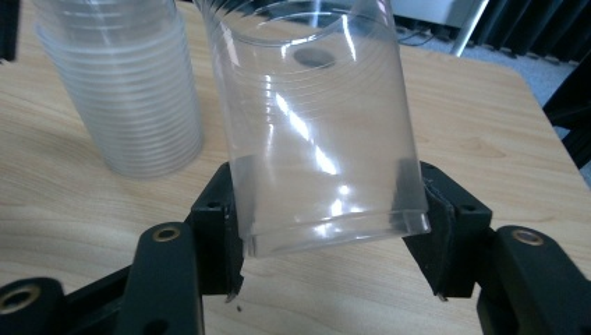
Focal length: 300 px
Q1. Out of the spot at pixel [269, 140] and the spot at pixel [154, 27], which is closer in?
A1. The spot at pixel [269, 140] is closer.

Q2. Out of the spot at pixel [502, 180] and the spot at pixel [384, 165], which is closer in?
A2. The spot at pixel [384, 165] is closer.

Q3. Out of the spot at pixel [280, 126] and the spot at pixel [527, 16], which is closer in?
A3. The spot at pixel [280, 126] is closer.

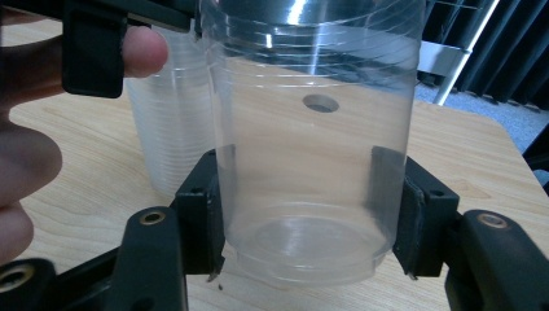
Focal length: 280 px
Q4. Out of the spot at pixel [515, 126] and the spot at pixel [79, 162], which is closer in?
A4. The spot at pixel [79, 162] is closer.

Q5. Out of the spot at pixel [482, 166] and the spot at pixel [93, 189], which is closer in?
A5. The spot at pixel [93, 189] is closer.

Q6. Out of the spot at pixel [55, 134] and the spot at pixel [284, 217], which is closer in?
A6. The spot at pixel [284, 217] is closer.

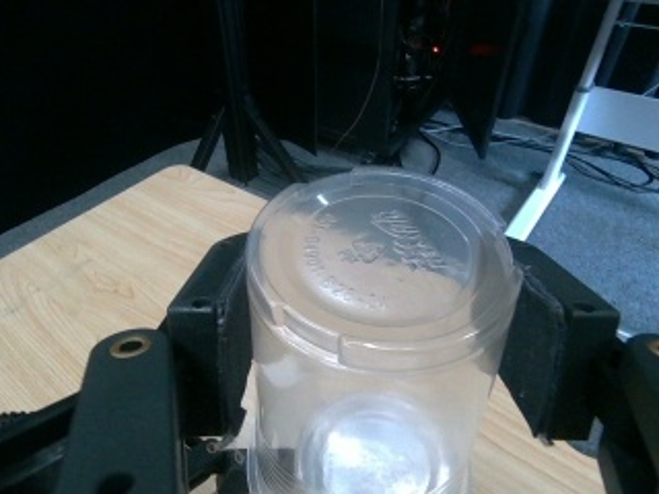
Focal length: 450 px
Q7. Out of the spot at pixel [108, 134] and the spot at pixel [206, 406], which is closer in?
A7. The spot at pixel [206, 406] is closer.

